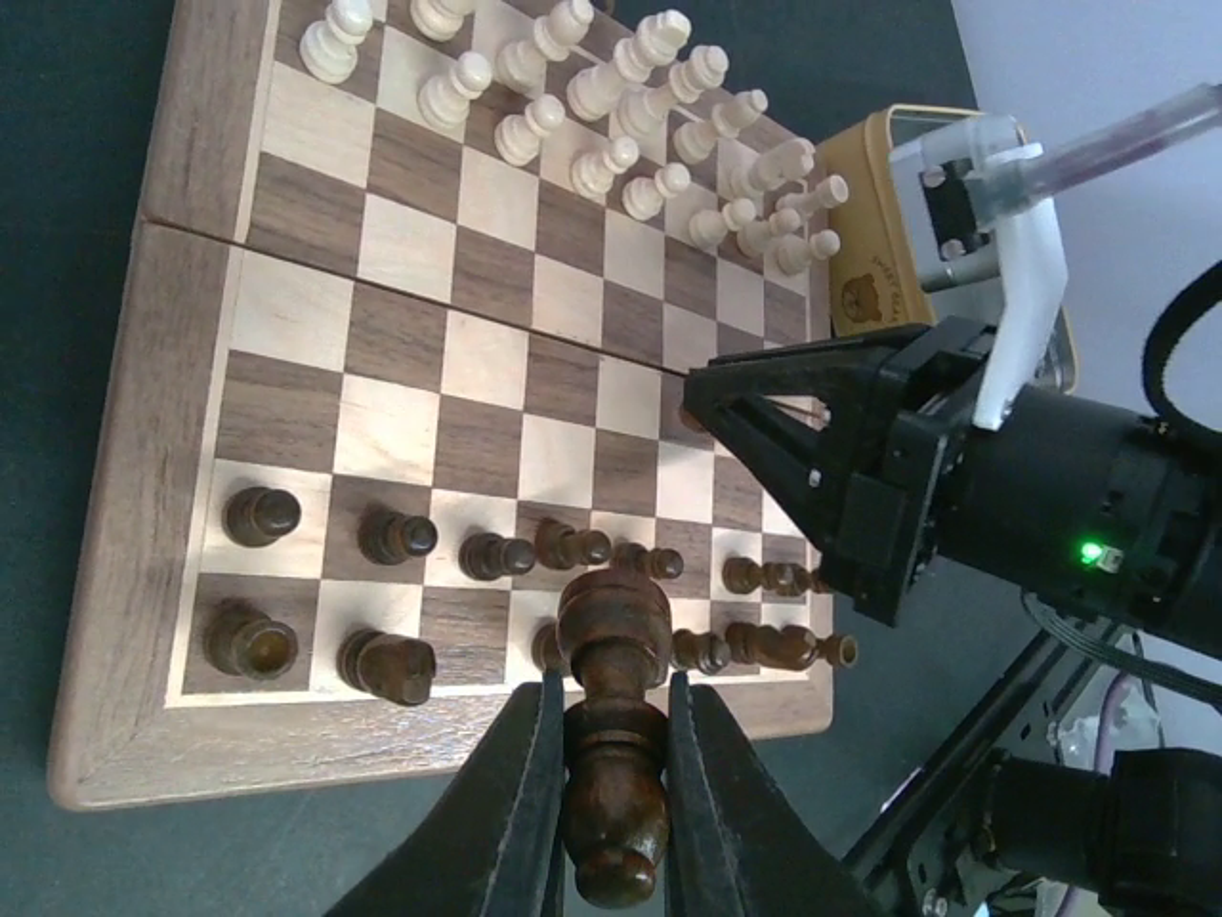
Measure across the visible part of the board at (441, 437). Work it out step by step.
Actual size ≈ 23.3 cm
Opposite edges: (441, 46), (441, 770)
Size in the image = 770 - 46 = 724 px
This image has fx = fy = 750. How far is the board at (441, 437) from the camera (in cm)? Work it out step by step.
Distance from the camera = focal length × actual size / size in the image = 750 × 23.3 / 724 = 24.1 cm
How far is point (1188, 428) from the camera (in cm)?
18.4
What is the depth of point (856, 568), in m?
0.212
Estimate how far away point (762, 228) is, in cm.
32.9
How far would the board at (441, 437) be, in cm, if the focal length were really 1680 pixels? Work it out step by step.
Distance from the camera = focal length × actual size / size in the image = 1680 × 23.3 / 724 = 54.1 cm
